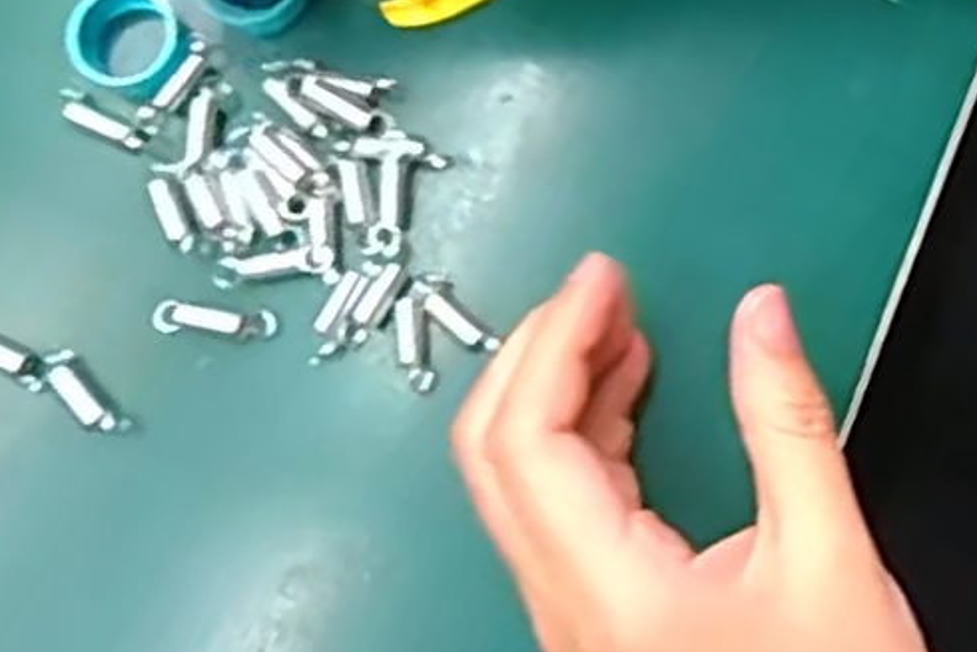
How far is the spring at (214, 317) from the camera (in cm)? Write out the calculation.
Edges: (151, 316), (277, 324)
Real span ≈ 3.0 cm
Apparent span = √((277 − 151)² + (324 − 316)²) = 126 px
Focal length ≈ 1280 px
Depth = focal length × real span / apparent span = 1280 × 3.0 / 126 = 30.5 cm
